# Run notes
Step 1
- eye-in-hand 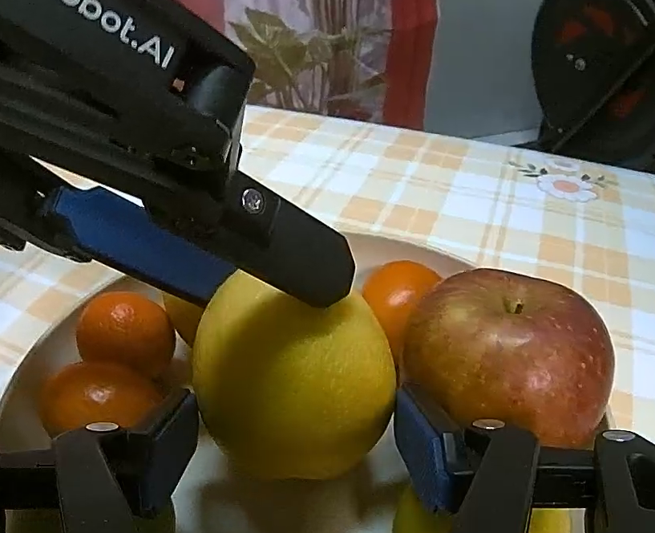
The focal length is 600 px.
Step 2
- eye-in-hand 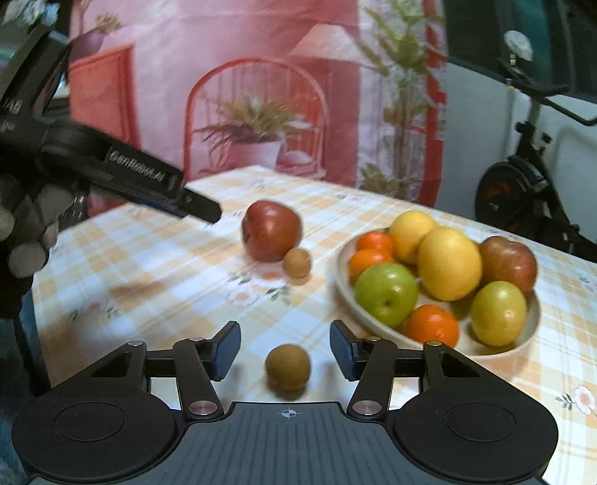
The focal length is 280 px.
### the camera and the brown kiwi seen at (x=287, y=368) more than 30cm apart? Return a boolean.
false

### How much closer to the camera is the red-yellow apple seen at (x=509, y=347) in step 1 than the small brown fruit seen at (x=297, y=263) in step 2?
9.5cm

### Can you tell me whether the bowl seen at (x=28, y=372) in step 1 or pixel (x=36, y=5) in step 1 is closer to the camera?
pixel (x=36, y=5) in step 1

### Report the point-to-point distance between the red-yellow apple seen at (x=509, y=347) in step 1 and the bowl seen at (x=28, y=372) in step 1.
15.5cm

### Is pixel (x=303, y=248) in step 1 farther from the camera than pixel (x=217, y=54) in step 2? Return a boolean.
false

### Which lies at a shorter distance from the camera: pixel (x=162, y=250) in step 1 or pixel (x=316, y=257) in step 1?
pixel (x=316, y=257) in step 1

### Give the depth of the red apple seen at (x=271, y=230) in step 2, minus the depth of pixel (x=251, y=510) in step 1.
7.7cm

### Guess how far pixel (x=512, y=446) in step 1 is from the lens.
9.1cm

